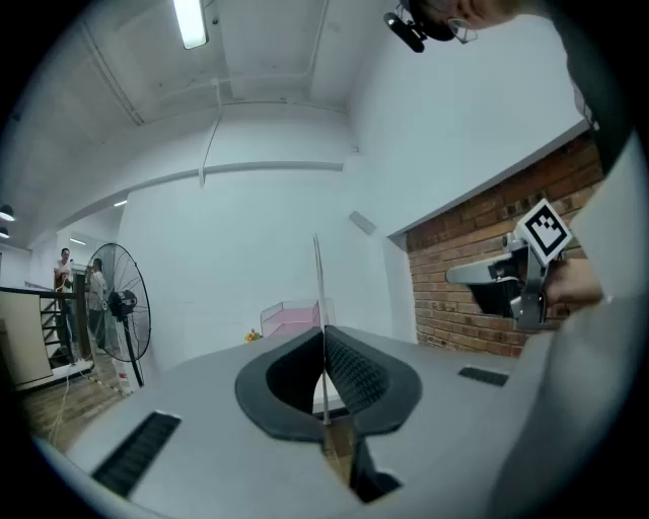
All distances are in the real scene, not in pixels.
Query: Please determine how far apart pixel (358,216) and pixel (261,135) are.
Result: ~116.2 cm
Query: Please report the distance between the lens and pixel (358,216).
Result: ~108.5 cm
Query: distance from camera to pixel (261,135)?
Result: ~112.4 cm
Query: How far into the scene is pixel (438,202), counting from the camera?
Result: ~60.4 cm
